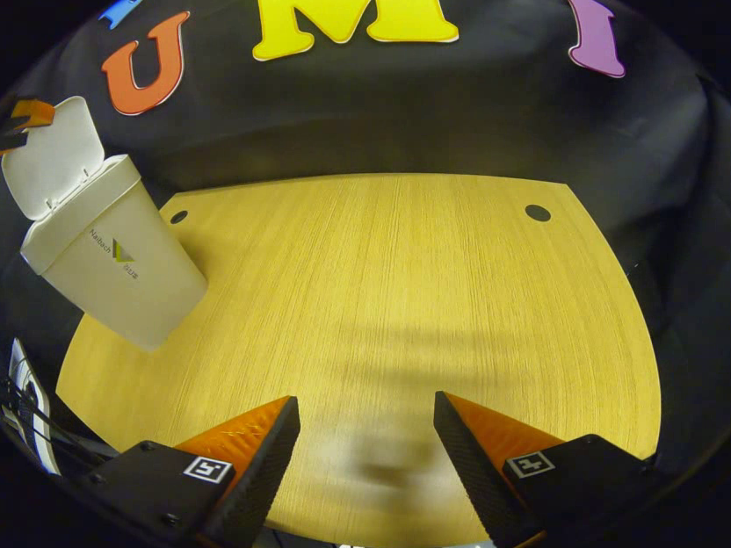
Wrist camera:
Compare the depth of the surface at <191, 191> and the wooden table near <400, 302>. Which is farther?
The surface at <191, 191> is the more distant one.
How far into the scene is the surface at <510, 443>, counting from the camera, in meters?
Its depth is about 0.084 meters.
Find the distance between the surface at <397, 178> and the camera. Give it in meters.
It's about 0.570 meters away.
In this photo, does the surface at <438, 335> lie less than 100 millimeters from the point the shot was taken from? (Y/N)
N.
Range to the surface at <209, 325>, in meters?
Looks like 0.393 meters.
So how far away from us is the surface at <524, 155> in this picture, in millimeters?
About 468 millimeters from the camera.
